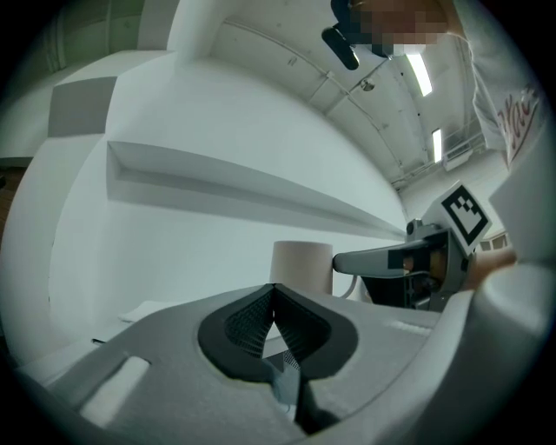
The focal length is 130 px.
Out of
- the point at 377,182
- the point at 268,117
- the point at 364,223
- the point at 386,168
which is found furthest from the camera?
the point at 386,168

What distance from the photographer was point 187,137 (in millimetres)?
377

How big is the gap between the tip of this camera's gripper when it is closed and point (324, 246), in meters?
0.07

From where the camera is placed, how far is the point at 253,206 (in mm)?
622

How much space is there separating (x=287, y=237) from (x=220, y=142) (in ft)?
1.73

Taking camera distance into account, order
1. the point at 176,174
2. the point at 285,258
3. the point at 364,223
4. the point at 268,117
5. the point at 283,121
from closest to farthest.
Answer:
1. the point at 285,258
2. the point at 176,174
3. the point at 268,117
4. the point at 283,121
5. the point at 364,223

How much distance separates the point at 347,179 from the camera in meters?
0.93

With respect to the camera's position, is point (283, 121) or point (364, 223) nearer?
point (283, 121)

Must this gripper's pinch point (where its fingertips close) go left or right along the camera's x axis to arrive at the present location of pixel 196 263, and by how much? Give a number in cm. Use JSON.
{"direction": "left", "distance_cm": 29.5}

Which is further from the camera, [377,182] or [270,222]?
[377,182]

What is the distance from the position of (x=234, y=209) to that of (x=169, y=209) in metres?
0.27

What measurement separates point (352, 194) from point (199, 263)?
102.3 centimetres

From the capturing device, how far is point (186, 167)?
0.43 m

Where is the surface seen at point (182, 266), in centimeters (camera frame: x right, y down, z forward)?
(-33.2, 16.5, 39.2)

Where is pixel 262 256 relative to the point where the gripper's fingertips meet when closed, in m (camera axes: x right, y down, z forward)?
(-0.066, 0.110, 0.453)

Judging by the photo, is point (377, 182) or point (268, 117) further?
point (377, 182)

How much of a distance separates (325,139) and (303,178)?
69.8cm

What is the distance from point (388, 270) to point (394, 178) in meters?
4.75

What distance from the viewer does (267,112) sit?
27.33 inches

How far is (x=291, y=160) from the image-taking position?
0.62 meters

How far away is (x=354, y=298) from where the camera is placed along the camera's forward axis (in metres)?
0.78

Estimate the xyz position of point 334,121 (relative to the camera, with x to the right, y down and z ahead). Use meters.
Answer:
(0.954, -1.619, 1.745)

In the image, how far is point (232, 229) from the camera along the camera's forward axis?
0.54 m

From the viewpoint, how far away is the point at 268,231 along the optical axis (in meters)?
0.62

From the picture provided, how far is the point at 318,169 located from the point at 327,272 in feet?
2.37

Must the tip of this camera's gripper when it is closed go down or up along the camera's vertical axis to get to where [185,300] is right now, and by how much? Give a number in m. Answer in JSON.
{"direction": "down", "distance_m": 0.225}

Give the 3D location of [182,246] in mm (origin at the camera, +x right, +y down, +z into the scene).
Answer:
(-340, 97, 416)
